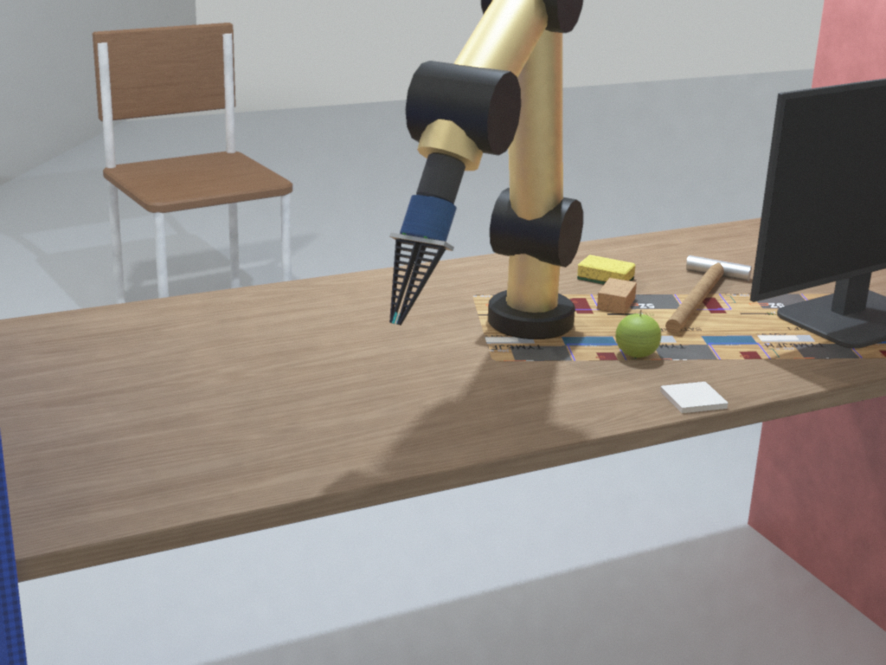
[INFO] depth at the sponge located at (605, 270): 2.19 meters
[INFO] the monitor located at (826, 210) distance to camera: 1.95 meters
[INFO] range to the box located at (616, 295): 2.08 meters
[INFO] distance from camera to the hammer located at (704, 287): 2.14 meters
[INFO] viewer distance to point (509, 245): 1.95 meters
